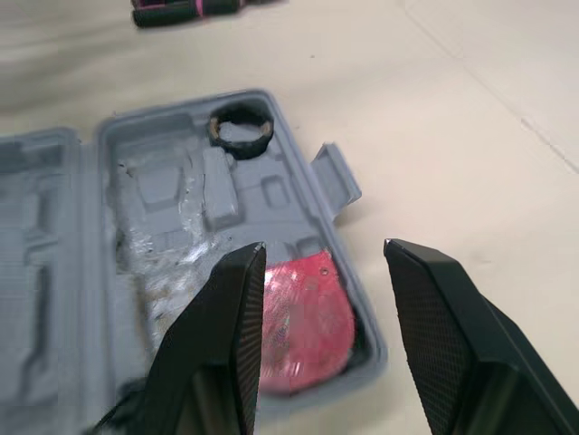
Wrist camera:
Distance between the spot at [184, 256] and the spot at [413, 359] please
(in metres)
roughly 0.139 metres

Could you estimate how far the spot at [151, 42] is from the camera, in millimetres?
roughly 318 millimetres

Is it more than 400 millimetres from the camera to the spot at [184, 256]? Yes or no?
no

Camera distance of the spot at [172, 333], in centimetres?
roughly 6.3 centimetres

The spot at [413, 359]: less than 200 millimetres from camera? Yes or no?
yes

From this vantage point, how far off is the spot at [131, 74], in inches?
roughly 11.5 inches

